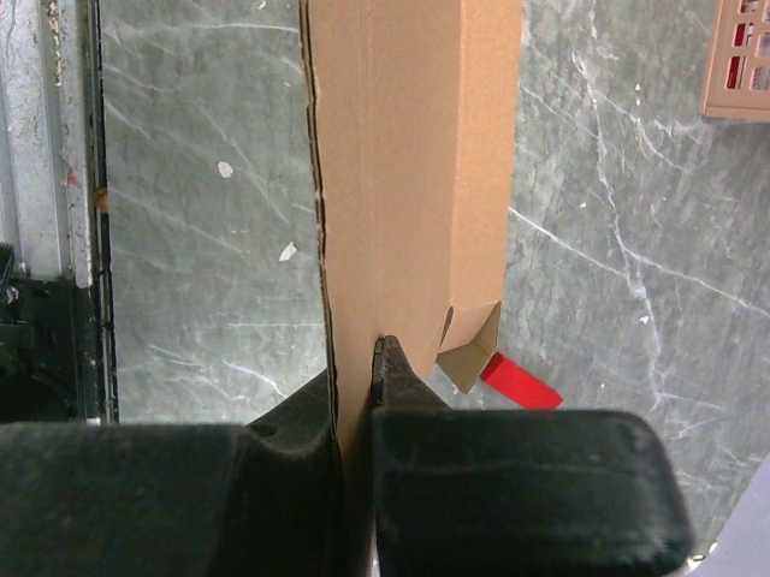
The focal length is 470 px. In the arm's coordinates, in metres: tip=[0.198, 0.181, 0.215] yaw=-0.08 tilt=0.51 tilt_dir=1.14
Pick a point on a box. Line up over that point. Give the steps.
Box: at (736, 87)
Spot straight below the gripper: (334, 194)
Offset right in the picture ~ 0.292 m
Offset up in the picture ~ 0.075 m
Picture right, in the arm's axes = (cos(yaw), sin(yaw)) = (cos(-0.08), sin(-0.08)) = (0.997, -0.080)
Picture up, in the arm's axes = (-sin(yaw), cos(yaw)) = (0.080, 0.997)
Move = offset right * picture right + offset up * picture up = 0.292 * (0.997, -0.080) + 0.075 * (0.080, 0.997) = (0.297, 0.051) m
Goal = tip + move = (0.198, 0.181) + (0.297, 0.051) = (0.495, 0.232) m
Distance to move = sqrt(0.297**2 + 0.051**2) = 0.301 m
Lined up before the move (within 0.02 m)? 0.301 >= 0.02, so no
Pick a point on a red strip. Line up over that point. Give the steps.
Red strip: at (507, 378)
Spot straight below the gripper: (334, 194)
Offset right in the picture ~ 0.145 m
Offset up in the picture ~ -0.165 m
Picture right, in the arm's axes = (cos(yaw), sin(yaw)) = (cos(-0.08), sin(-0.08)) = (0.997, -0.080)
Picture up, in the arm's axes = (-sin(yaw), cos(yaw)) = (0.080, 0.997)
Move = offset right * picture right + offset up * picture up = 0.145 * (0.997, -0.080) + (-0.165) * (0.080, 0.997) = (0.131, -0.176) m
Goal = tip + move = (0.198, 0.181) + (0.131, -0.176) = (0.329, 0.005) m
Distance to move = sqrt(0.131**2 + (-0.176)**2) = 0.219 m
Lined up before the move (within 0.02 m)? 0.219 >= 0.02, so no
